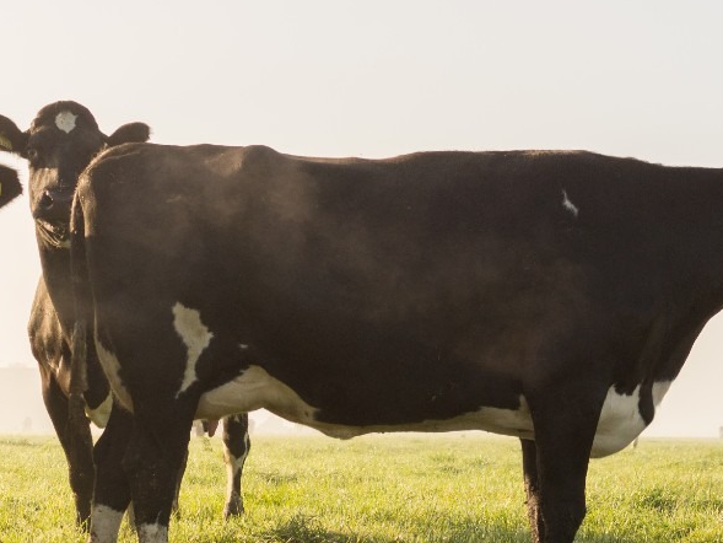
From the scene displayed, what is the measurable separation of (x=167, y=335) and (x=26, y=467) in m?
10.3

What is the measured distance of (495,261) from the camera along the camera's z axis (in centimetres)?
636

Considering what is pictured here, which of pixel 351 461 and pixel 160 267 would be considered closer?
pixel 160 267

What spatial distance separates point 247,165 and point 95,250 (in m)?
1.00

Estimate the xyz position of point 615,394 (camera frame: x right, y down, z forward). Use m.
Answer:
(1.50, 0.73, 6.67)

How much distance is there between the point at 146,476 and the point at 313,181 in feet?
6.29

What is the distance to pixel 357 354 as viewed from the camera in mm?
6190

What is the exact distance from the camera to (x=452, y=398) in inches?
249

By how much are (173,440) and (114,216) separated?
1311 millimetres

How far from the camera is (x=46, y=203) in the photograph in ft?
27.2

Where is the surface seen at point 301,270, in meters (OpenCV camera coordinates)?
(-0.34, 0.00, 6.15)

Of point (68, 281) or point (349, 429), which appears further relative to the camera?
point (68, 281)

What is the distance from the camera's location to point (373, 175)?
653 centimetres

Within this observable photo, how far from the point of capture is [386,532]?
8413mm

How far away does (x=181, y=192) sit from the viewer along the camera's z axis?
6.25 m

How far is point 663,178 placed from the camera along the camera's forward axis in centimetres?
710

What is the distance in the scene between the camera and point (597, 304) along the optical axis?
6.44m

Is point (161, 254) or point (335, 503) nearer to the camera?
point (161, 254)

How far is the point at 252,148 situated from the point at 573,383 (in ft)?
7.54

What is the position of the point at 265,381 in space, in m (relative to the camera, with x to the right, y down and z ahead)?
(-0.55, 0.63, 6.30)

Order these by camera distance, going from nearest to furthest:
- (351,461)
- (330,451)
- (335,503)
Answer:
(335,503), (351,461), (330,451)

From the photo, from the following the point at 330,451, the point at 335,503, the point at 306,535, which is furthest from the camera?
the point at 330,451

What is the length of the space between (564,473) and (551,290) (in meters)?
1.03
